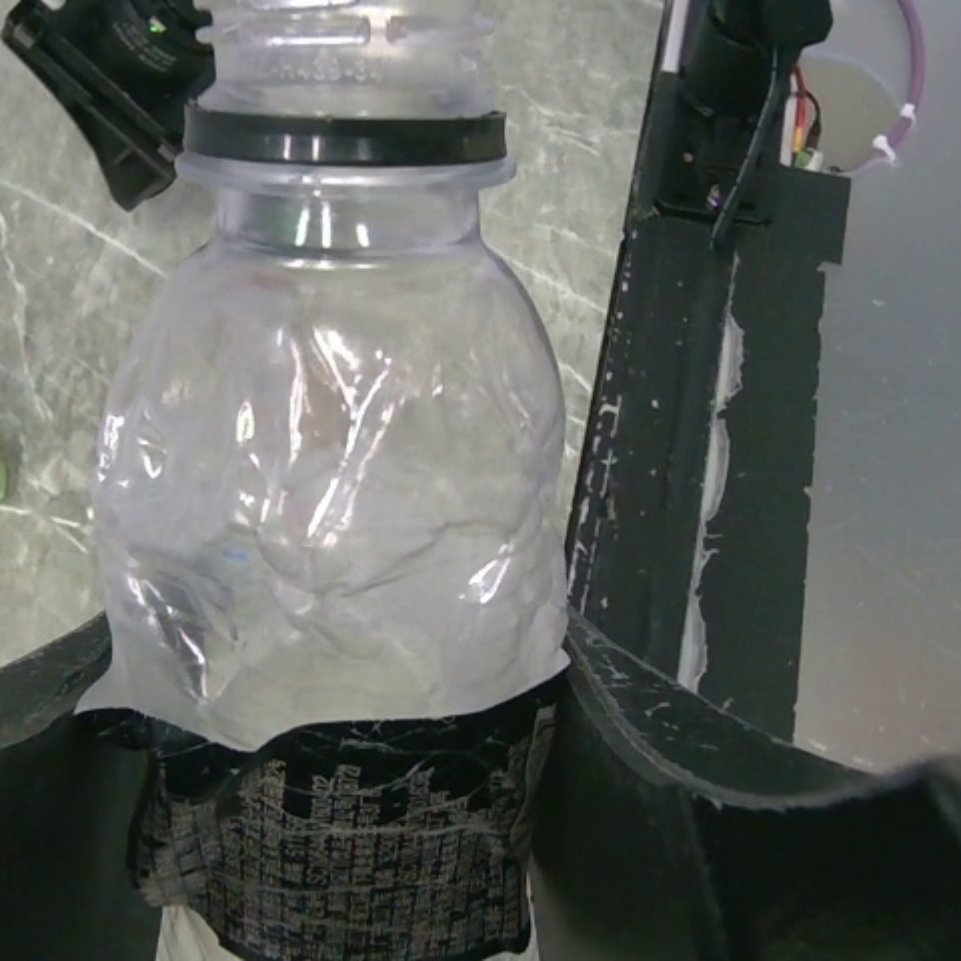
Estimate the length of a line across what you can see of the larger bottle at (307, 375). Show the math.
Real size ≈ 4.5 cm
Opposite edges: (117, 375), (557, 375)
Apparent size = 557 − 117 = 440 px
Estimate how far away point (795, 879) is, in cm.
4.9
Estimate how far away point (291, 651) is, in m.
0.083
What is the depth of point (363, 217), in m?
0.079
